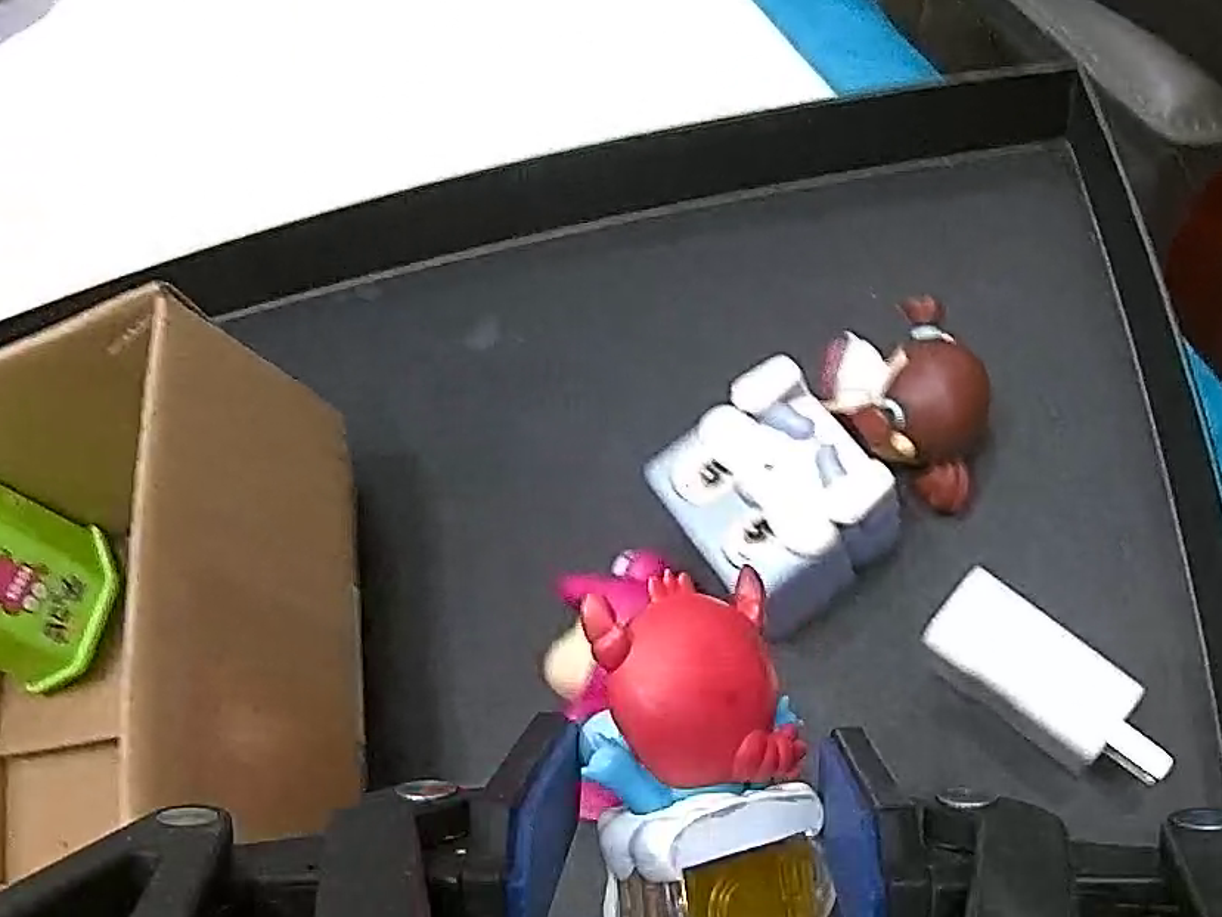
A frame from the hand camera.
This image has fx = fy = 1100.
1. To get the white charger sharp after focusing on the red-headed figurine, would the focus have to move closer in?
no
2. With two side-by-side cameras at this spot, which would have the bigger pixel offset between views: the red-headed figurine or the brown-haired doll?
the red-headed figurine
3. Is the horizontal gap from the brown-haired doll to the left edge bigger than half the image width?
yes
4. If this image were shown on a transparent display and viewed from its back, is the red-headed figurine to the right or left of the brown-haired doll?
right
5. If x-coordinates increased from the right edge toward the left edge, would the red-headed figurine have a lower x-coordinate than the white charger?
no
